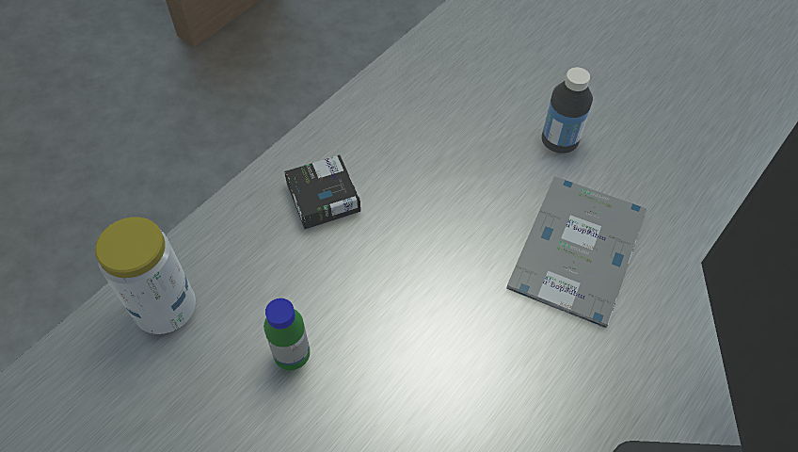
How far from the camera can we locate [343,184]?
949 mm

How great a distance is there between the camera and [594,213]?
0.949 meters

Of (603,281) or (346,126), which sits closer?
(603,281)

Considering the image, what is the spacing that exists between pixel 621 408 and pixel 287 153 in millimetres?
549

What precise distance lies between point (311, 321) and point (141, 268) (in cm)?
21.5

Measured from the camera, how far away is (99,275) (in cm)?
175.9

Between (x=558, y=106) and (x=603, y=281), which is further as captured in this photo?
(x=558, y=106)

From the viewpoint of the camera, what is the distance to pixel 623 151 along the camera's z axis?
1020 mm

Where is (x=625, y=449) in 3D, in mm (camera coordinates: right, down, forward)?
(243, 240, 776)

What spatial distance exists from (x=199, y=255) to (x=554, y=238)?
0.456 m

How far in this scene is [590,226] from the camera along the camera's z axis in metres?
0.937

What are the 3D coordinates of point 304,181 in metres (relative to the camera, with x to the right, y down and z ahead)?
(-0.125, -0.059, 0.952)

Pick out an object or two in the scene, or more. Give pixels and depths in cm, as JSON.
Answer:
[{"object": "book", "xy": [578, 251], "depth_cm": 91.6}, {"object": "bottle", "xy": [567, 112], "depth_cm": 95.1}]

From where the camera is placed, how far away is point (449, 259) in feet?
3.017

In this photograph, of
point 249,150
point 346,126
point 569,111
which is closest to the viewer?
point 569,111

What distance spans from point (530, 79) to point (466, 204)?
0.259m

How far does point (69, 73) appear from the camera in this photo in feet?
7.023

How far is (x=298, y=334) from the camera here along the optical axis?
778 mm
